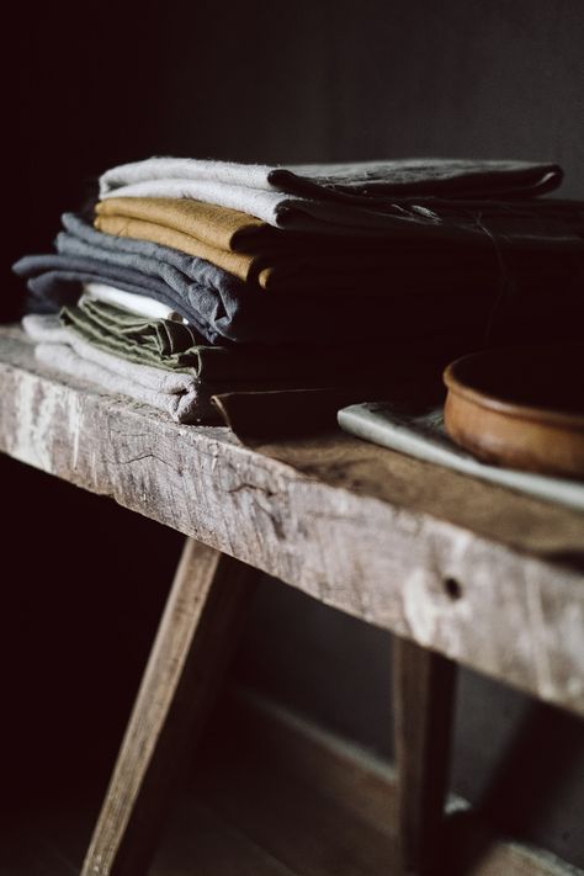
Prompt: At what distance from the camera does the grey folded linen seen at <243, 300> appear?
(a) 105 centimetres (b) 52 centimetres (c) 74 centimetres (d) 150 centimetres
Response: (a)

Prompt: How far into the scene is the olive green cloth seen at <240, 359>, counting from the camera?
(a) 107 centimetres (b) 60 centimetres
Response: (a)

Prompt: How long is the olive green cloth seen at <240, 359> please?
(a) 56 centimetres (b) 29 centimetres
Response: (b)

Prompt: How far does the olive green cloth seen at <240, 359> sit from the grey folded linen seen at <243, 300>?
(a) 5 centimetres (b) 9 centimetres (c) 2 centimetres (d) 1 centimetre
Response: (a)

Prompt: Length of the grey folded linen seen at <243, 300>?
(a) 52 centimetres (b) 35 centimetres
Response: (b)

